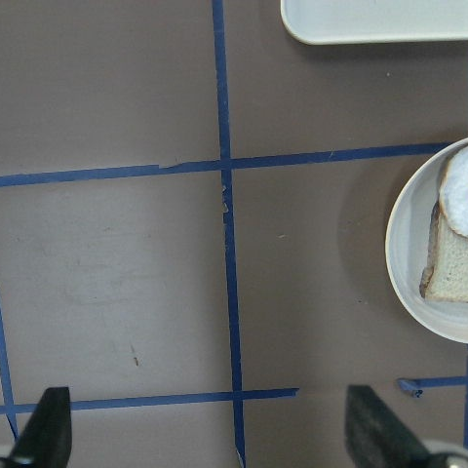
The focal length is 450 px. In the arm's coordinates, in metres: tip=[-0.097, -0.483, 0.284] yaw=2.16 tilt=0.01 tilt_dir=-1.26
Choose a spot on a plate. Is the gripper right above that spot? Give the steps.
Plate: pixel (453, 321)
Spot straight below the gripper: (187, 260)
Error right in the image ≈ 0.261 m
Error up in the image ≈ -0.063 m
Image right, in the arm's axes = (cos(yaw), sin(yaw)) = (cos(2.16), sin(2.16)) = (-0.556, 0.831)
Image up, in the arm's axes = (-sin(yaw), cos(yaw)) = (-0.831, -0.556)
Move = error right × image right + error up × image up = 0.261 × (-0.556, 0.831) + (-0.063) × (-0.831, -0.556) = (-0.093, 0.252) m
Target = tip + move = (-0.097, -0.483) + (-0.093, 0.252) = (-0.190, -0.231) m
Length of the move = √((-0.093)² + 0.252²) = 0.269 m
Lined up (within 0.02 m)? 0.269 ≥ 0.02, so no
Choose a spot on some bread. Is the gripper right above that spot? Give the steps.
Bread: pixel (449, 280)
Spot straight below the gripper: (187, 260)
Error right in the image ≈ 0.250 m
Error up in the image ≈ -0.019 m
Image right, in the arm's axes = (cos(yaw), sin(yaw)) = (cos(2.16), sin(2.16)) = (-0.556, 0.831)
Image up, in the arm's axes = (-sin(yaw), cos(yaw)) = (-0.831, -0.556)
Move = error right × image right + error up × image up = 0.250 × (-0.556, 0.831) + (-0.019) × (-0.831, -0.556) = (-0.123, 0.218) m
Target = tip + move = (-0.097, -0.483) + (-0.123, 0.218) = (-0.220, -0.265) m
Length of the move = √((-0.123)² + 0.218²) = 0.250 m
Lined up (within 0.02 m)? 0.250 ≥ 0.02, so no
